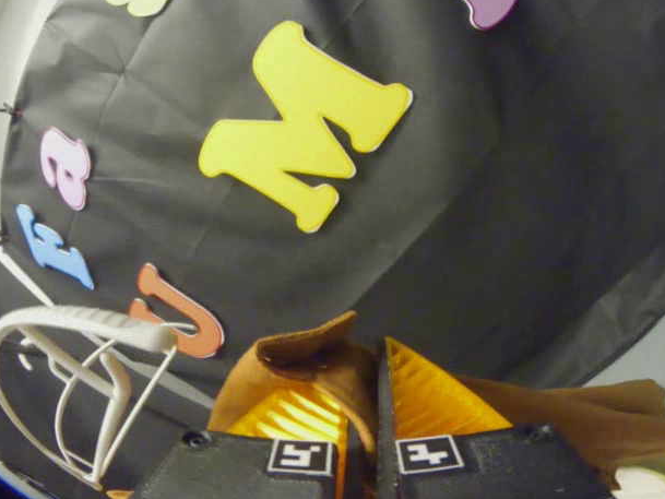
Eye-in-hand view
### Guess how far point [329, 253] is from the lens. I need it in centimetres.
74.8

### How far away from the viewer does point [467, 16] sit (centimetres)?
47.4

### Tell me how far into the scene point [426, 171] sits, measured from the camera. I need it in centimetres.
63.7

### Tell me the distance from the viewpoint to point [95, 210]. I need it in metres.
0.776

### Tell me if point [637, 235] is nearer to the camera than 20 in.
No.

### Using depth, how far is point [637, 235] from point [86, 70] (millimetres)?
1530

